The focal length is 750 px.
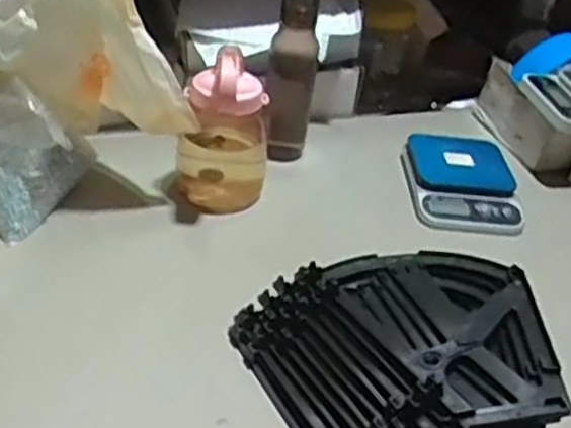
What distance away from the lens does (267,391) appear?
732mm

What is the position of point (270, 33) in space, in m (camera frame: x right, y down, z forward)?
(-0.021, -0.257, 1.063)

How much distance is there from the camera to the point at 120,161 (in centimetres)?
102.4

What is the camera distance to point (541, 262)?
1.01m

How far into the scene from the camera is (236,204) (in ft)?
3.38

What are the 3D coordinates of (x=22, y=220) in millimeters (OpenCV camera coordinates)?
(-310, 7, 883)

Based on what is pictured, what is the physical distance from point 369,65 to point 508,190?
0.47 meters

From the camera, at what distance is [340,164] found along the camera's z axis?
3.711 ft

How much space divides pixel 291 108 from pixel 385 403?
1.790 ft

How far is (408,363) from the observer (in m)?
0.69

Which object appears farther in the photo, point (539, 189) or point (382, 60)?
point (382, 60)

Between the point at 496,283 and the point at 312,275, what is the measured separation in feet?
0.63

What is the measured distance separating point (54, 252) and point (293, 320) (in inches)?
11.82

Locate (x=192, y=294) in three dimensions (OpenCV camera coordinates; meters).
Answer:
(-0.102, 0.089, 0.829)

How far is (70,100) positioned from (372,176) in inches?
17.57

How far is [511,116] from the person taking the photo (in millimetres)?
1239

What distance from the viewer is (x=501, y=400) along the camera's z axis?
2.148 feet

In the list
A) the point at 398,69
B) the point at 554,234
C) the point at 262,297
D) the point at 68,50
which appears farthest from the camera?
the point at 398,69

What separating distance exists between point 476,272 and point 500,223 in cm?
25.6

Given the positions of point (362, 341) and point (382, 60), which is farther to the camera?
point (382, 60)

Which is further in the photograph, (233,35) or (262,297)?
(233,35)

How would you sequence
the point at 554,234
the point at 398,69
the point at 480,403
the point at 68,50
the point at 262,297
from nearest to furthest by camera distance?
1. the point at 480,403
2. the point at 262,297
3. the point at 68,50
4. the point at 554,234
5. the point at 398,69

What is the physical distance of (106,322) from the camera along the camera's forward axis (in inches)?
30.70
